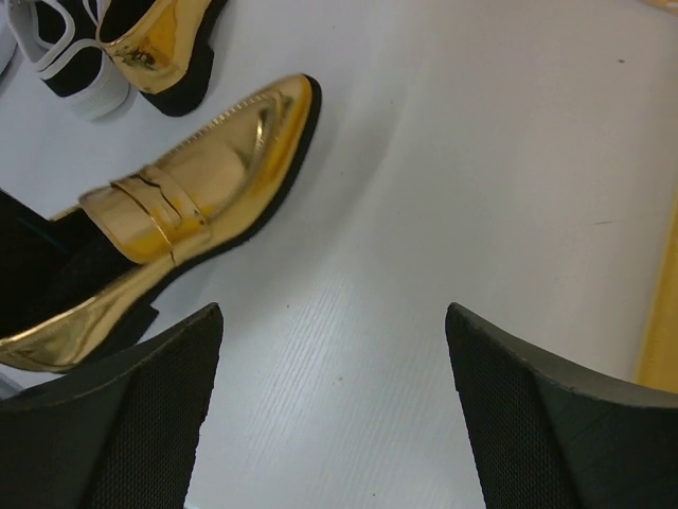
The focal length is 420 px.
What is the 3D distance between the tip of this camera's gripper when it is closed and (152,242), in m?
0.174

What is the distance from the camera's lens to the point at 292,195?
16.29 inches

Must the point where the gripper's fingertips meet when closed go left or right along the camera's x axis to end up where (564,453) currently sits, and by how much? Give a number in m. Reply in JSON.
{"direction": "right", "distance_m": 0.042}

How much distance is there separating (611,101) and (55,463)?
17.12 inches

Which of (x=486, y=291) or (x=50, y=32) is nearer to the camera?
(x=486, y=291)

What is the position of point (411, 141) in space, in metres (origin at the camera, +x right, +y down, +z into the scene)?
(0.071, -0.108, 0.392)

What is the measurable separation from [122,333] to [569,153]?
1.273ft

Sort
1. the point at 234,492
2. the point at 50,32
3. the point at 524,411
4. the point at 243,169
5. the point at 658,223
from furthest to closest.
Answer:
the point at 50,32 → the point at 234,492 → the point at 658,223 → the point at 243,169 → the point at 524,411

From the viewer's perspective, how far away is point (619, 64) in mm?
356

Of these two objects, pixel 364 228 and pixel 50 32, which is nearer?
pixel 364 228

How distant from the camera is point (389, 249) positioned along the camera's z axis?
0.379m

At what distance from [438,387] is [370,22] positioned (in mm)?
364

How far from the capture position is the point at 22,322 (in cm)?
27.2

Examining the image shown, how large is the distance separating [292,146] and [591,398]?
0.280m

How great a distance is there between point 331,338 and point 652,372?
25.4 cm

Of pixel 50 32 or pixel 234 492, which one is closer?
pixel 234 492

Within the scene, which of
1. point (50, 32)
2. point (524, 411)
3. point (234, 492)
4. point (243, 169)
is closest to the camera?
point (524, 411)

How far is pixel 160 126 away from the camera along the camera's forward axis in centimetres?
47.3

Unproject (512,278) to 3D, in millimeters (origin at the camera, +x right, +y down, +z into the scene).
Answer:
(148, 19, 348)

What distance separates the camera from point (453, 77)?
1.287 ft

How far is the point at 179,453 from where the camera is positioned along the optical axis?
0.357ft

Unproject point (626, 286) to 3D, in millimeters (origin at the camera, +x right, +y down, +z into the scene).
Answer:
(230, 25, 326)

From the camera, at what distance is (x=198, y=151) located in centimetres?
29.1

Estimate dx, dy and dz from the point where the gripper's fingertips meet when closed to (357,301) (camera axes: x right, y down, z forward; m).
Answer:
(0.021, 0.021, 0.230)

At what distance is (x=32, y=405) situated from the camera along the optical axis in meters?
0.065

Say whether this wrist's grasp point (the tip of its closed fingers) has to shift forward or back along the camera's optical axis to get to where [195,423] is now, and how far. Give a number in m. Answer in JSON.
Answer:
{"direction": "back", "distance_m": 0.027}

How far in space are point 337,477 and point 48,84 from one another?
499 millimetres
